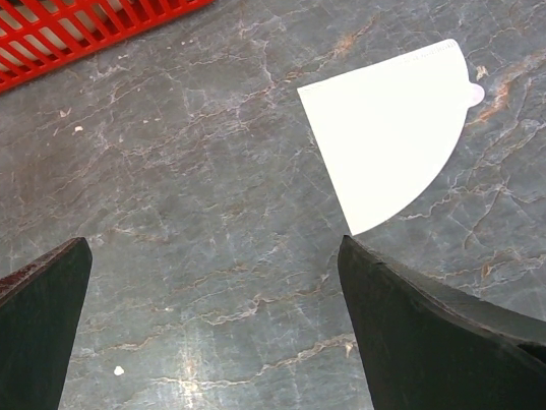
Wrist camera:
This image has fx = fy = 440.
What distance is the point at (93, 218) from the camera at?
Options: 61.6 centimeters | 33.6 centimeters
33.6 centimeters
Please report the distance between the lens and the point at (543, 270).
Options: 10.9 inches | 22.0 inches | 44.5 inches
10.9 inches
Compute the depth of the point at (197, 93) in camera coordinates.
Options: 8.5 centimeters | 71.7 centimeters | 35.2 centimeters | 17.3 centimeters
35.2 centimeters
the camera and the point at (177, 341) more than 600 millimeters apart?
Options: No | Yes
No
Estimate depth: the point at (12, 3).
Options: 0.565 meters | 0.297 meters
0.297 meters
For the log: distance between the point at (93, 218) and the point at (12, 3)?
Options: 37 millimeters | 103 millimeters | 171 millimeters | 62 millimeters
171 millimeters
